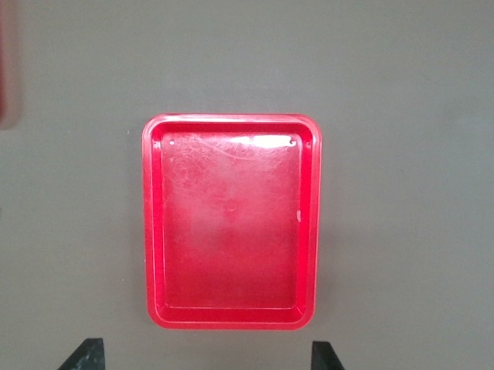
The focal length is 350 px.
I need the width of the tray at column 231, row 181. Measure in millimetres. 264 millimetres.
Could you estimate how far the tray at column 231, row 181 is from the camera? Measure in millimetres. 557 millimetres.
